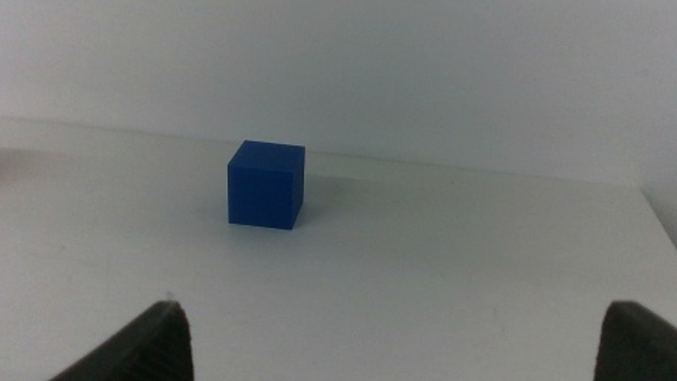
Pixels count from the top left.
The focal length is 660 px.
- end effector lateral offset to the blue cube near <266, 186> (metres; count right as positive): -0.08
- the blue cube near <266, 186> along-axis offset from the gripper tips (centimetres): 37
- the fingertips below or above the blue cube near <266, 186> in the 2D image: below
